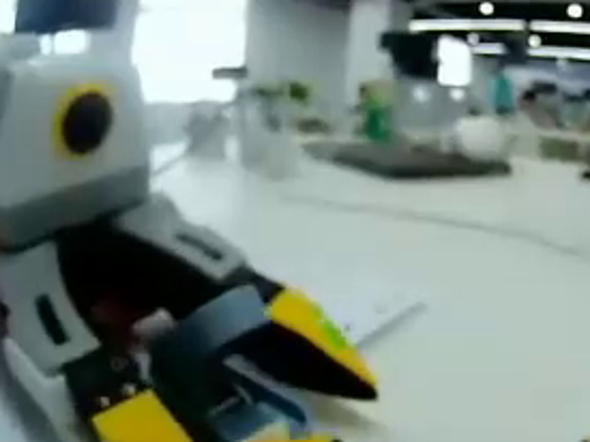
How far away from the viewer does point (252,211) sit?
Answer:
46.5 centimetres
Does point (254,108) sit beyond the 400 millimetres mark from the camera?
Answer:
yep
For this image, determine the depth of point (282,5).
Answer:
537.2 centimetres
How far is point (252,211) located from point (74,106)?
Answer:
32.0 centimetres
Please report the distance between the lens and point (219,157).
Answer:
87.4 centimetres
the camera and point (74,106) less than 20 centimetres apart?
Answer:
yep
